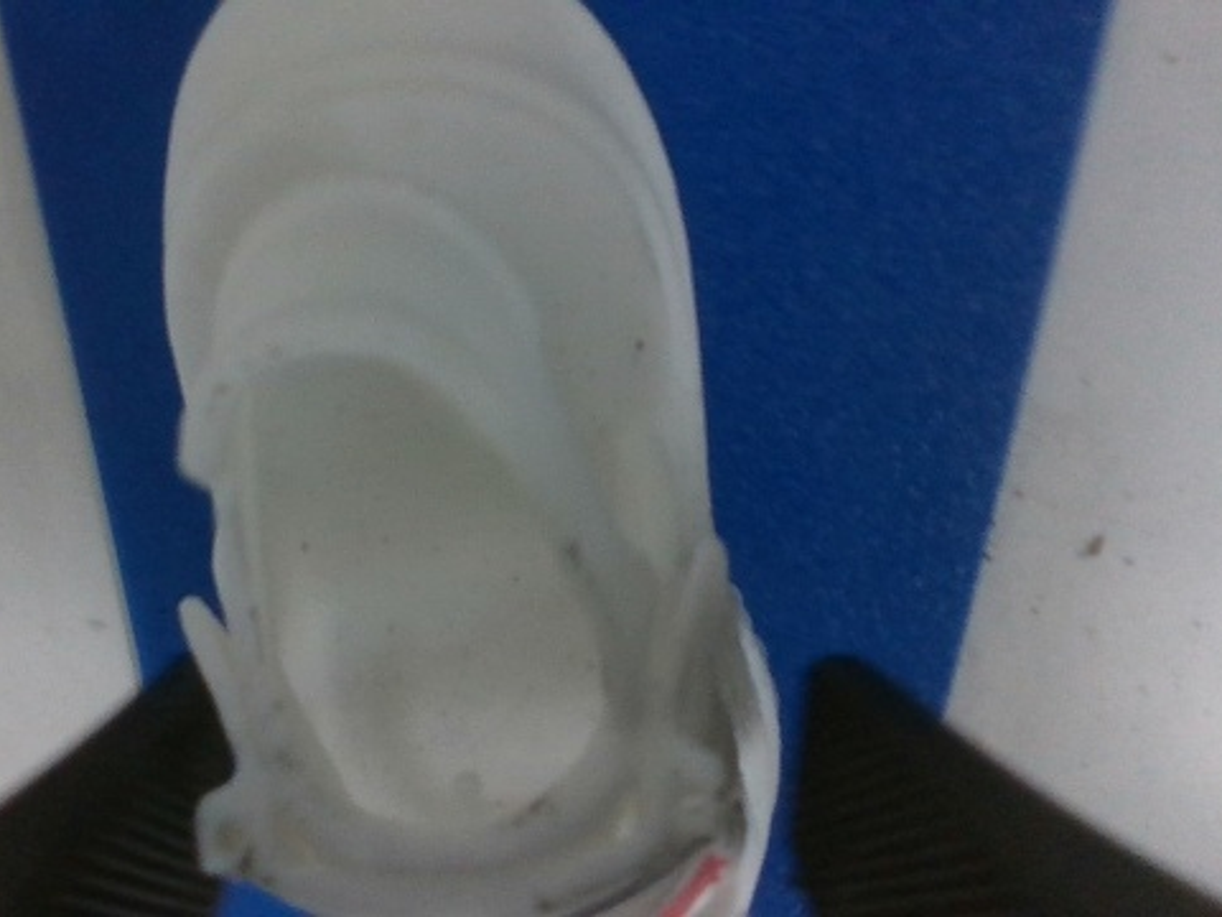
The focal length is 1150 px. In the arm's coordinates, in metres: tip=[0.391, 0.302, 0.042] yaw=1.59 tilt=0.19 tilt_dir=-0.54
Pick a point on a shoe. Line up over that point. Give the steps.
Shoe: at (423, 513)
Going straight down, the gripper lands at: (517, 669)
Offset right in the picture ≈ -0.012 m
Offset up in the picture ≈ 0.017 m
Picture right, in the arm's axes = (cos(yaw), sin(yaw)) = (cos(1.59), sin(1.59)) = (-0.019, 1.000)
Picture up, in the arm's axes = (-sin(yaw), cos(yaw)) = (-1.000, -0.019)
Move = offset right × picture right + offset up × picture up = -0.012 × (-0.019, 1.000) + 0.017 × (-1.000, -0.019) = (-0.017, -0.012) m
Goal = tip + move = (0.391, 0.302) + (-0.017, -0.012) = (0.374, 0.290) m
Distance to move = √((-0.017)² + (-0.012)²) = 0.021 m
Lined up before moving (within 0.02 m)? 0.021 ≥ 0.02, so no
